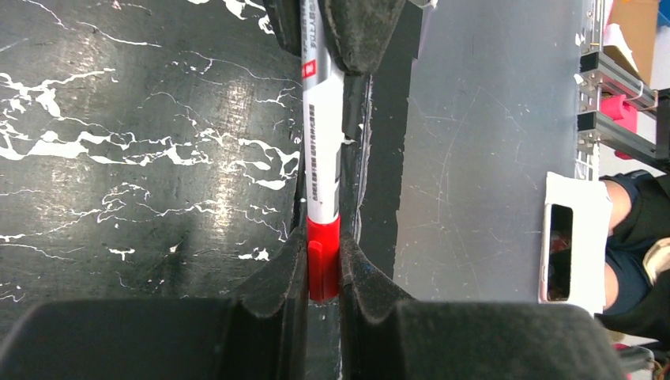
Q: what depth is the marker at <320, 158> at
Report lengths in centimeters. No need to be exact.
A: 9 cm
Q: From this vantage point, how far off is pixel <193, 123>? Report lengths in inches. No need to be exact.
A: 11 in
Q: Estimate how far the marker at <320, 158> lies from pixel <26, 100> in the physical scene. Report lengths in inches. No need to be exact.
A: 10 in
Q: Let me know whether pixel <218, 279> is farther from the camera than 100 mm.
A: Yes
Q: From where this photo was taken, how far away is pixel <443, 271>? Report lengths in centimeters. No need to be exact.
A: 41 cm
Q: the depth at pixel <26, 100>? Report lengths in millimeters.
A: 223 mm
